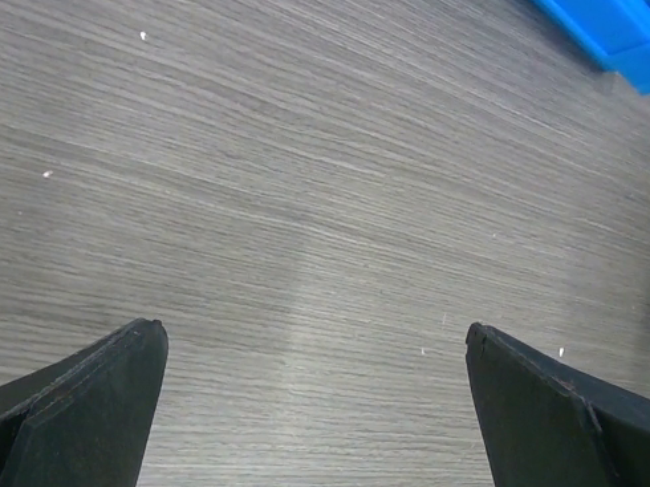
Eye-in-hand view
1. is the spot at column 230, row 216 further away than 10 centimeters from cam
yes
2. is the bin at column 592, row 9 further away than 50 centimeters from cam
no
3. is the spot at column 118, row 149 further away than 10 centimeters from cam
yes
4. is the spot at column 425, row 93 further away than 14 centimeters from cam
yes
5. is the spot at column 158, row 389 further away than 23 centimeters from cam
no
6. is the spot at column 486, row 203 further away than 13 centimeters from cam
yes
